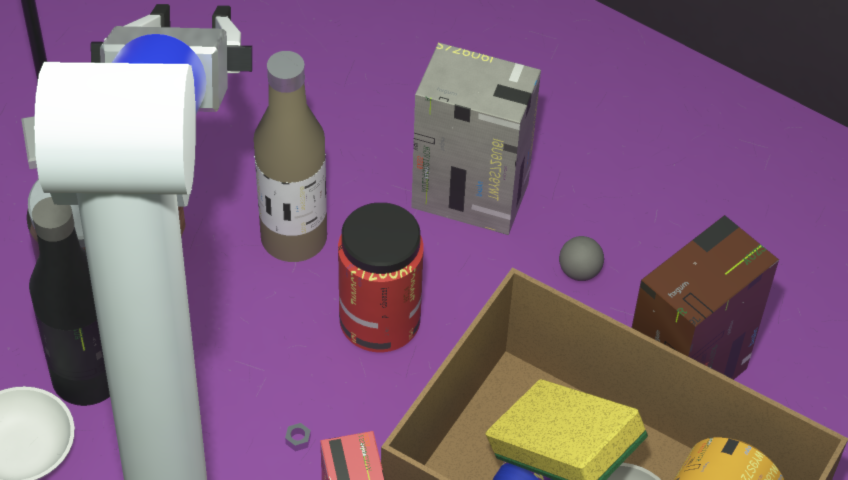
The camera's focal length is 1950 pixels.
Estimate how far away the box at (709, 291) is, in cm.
160.6
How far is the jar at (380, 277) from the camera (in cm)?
161.7
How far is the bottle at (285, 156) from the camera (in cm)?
163.9
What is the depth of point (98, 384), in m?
1.62
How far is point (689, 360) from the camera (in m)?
1.54
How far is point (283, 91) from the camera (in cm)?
156.9
